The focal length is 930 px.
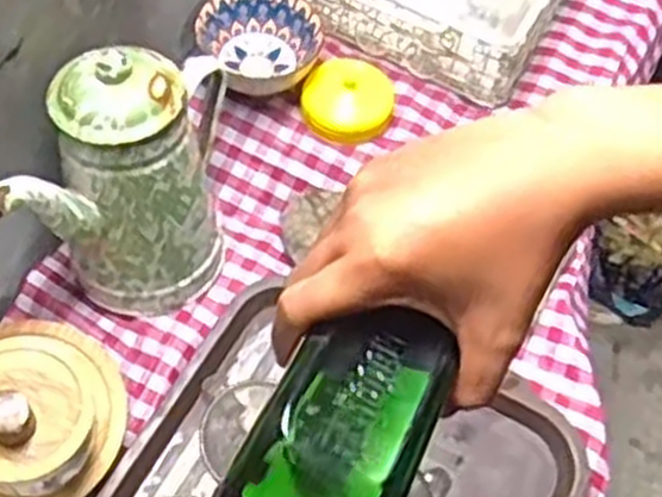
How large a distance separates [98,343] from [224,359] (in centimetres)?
10.3

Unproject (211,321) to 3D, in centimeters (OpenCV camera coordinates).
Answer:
(-10.0, 6.0, 77.6)

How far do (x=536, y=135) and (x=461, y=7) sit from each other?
1.856 feet

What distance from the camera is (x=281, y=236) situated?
0.823 meters

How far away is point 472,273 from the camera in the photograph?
365 mm

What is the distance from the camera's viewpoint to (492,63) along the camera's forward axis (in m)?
0.826

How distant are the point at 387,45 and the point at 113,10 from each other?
0.279 meters

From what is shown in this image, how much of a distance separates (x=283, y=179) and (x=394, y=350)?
47.9 cm

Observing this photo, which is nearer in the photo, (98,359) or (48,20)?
(48,20)

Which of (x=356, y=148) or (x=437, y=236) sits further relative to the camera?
(x=356, y=148)

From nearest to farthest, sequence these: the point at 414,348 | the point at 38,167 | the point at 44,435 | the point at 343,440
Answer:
1. the point at 343,440
2. the point at 414,348
3. the point at 44,435
4. the point at 38,167

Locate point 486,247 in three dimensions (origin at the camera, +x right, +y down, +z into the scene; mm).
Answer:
(58, -1, 361)

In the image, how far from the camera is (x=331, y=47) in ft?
2.947

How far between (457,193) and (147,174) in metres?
0.349

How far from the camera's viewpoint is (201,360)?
29.31 inches

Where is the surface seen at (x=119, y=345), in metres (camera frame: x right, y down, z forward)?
(-0.174, 0.079, 0.760)

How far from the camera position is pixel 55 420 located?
2.020 feet

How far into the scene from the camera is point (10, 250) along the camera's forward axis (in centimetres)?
74.0

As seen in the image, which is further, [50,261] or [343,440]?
[50,261]

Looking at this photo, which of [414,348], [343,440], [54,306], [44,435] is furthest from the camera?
[54,306]

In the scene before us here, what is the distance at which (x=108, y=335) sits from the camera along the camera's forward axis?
0.763 meters

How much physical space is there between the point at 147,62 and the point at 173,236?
0.141 m

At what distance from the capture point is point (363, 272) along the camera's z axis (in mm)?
361
